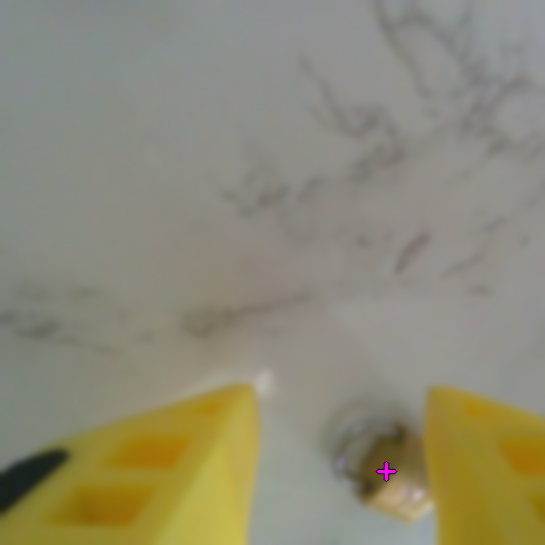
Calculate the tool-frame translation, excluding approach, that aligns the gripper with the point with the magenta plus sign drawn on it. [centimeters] Right: 1.3 cm; down: 4.0 cm.
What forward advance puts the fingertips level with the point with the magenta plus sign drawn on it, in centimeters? Approx. 1.4 cm.
